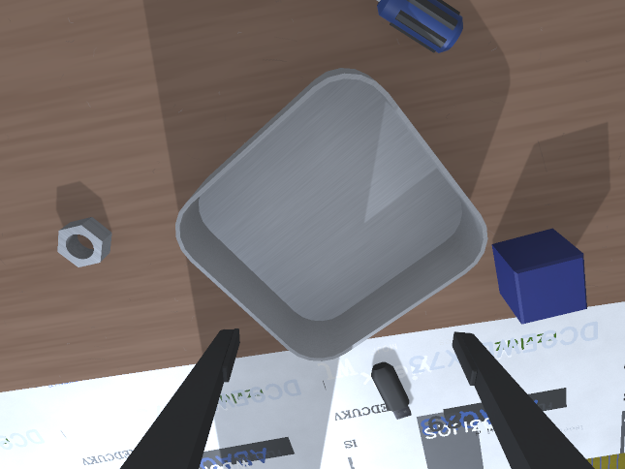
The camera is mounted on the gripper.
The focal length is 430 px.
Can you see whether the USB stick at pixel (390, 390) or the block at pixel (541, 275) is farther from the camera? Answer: The USB stick is more distant.
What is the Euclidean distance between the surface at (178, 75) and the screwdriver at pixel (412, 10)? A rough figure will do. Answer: I'd say 12cm.
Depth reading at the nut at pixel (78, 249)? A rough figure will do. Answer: Looks like 27cm.
